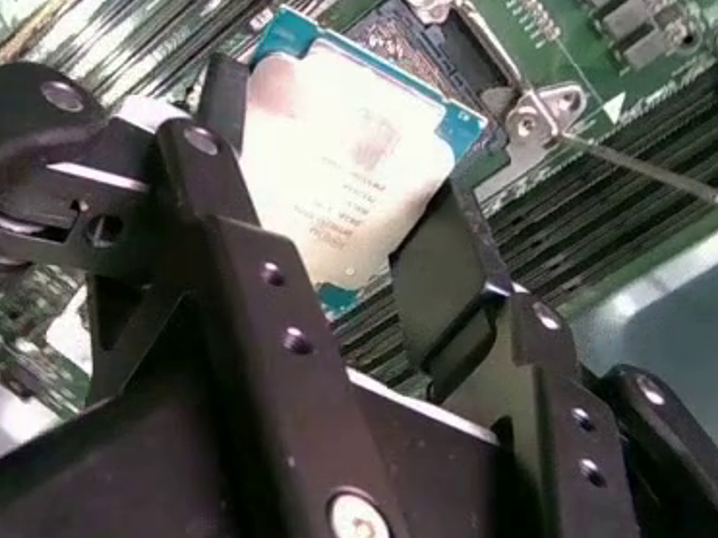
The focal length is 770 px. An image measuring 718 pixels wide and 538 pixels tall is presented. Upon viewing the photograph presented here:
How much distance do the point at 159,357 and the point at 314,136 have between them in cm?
6.7

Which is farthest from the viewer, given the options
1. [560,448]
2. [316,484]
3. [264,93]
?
[264,93]

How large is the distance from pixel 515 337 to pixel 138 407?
0.211 feet

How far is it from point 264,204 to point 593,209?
11.2 cm

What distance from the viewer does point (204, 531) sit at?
0.215 ft

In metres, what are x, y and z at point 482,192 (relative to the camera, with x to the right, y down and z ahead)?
(0.035, -0.022, 0.222)

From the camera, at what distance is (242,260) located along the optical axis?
8.7 centimetres

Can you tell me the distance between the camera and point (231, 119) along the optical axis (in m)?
0.13

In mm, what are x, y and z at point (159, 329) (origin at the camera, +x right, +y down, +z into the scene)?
(-25, 8, 94)

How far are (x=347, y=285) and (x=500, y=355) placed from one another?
56 millimetres

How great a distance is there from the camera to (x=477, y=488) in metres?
0.09

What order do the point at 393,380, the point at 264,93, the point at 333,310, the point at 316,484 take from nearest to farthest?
1. the point at 316,484
2. the point at 264,93
3. the point at 333,310
4. the point at 393,380

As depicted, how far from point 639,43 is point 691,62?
0.02 m

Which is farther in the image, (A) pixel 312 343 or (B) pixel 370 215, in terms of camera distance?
(B) pixel 370 215

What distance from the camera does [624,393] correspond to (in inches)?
4.79

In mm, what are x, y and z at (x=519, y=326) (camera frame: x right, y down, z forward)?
(24, 9, 122)

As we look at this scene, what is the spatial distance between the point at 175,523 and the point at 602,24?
17.0cm

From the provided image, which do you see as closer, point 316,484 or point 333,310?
point 316,484

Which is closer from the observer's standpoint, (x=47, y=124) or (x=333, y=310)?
(x=47, y=124)

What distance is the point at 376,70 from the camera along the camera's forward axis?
145 mm

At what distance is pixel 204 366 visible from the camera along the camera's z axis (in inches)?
3.21

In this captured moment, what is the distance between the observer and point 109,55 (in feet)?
0.61

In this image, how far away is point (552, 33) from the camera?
19.8 cm
